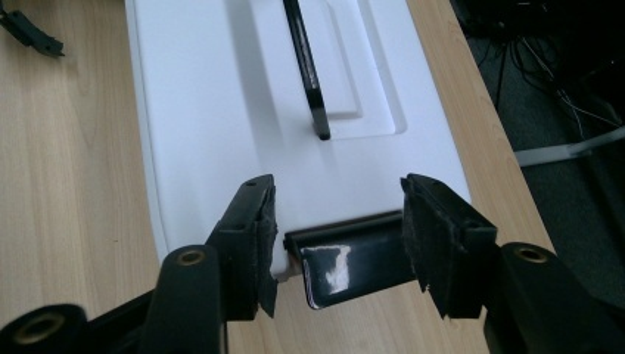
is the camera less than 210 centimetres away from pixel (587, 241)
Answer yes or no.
yes
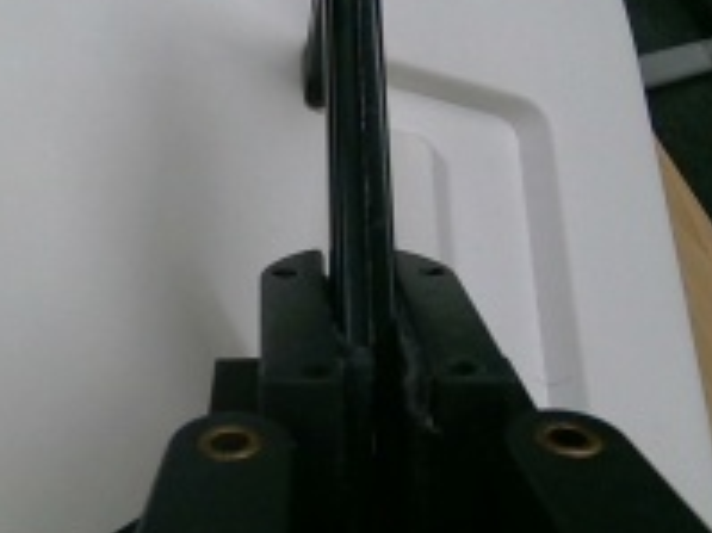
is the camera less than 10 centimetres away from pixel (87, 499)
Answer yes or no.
no
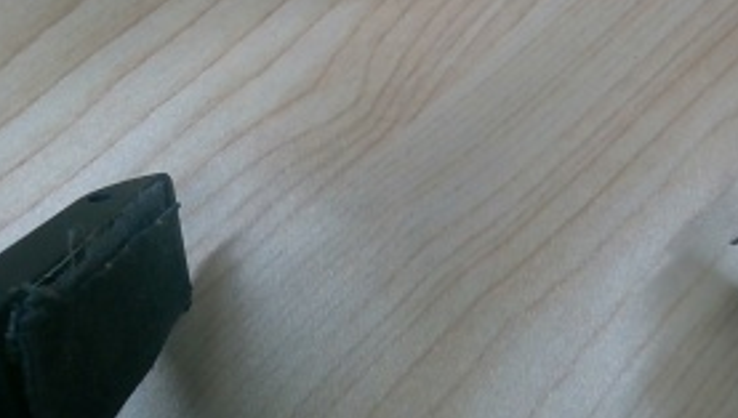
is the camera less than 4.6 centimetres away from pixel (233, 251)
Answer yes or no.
no
